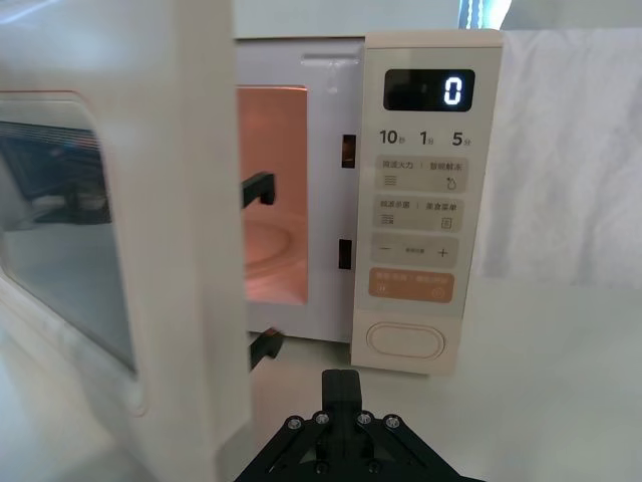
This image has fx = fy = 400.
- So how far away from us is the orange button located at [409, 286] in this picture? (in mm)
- 279 millimetres
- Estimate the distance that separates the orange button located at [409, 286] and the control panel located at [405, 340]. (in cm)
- 4.5 centimetres
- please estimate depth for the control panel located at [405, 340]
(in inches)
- 11.6 inches
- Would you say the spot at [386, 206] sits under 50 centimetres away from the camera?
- Yes
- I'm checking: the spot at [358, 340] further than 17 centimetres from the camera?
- Yes
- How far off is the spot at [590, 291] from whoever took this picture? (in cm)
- 46.9 centimetres
